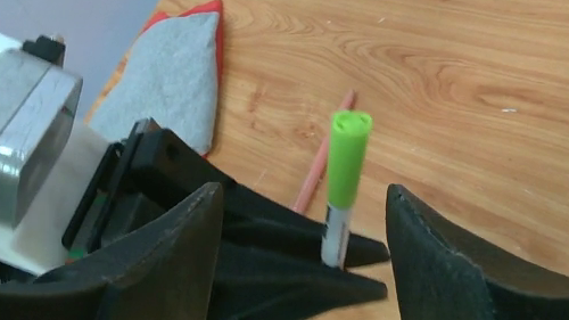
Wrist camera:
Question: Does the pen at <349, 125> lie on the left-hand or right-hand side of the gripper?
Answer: Right

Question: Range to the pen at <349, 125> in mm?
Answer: 138 mm

